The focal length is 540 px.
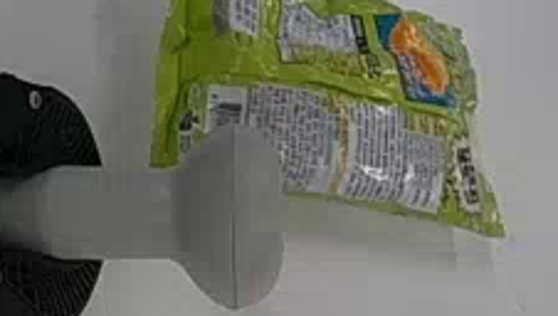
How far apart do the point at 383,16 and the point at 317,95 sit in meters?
0.10

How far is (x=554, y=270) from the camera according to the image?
0.41 metres

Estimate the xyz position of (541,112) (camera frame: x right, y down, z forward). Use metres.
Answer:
(0.229, -0.039, 0.477)

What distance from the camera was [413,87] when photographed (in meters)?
0.35

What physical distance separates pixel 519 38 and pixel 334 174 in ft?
0.97

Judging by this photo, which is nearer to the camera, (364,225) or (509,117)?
(364,225)

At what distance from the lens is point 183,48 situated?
31.4cm

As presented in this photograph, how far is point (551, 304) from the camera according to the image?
39.7 centimetres

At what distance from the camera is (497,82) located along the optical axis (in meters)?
0.47

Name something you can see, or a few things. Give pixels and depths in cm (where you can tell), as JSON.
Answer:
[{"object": "scanner", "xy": [213, 213]}, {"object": "green bag", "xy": [329, 102], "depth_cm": 31.0}]

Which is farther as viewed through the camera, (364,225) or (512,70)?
(512,70)

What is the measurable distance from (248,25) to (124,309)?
0.560 ft

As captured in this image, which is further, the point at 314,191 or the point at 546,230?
the point at 546,230

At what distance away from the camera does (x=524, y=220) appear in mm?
419

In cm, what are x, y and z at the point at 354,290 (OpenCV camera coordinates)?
(4.7, 8.3, 33.2)

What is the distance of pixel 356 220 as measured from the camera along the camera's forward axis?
0.35 m

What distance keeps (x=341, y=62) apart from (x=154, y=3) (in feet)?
0.42

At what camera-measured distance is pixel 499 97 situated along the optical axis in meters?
0.46
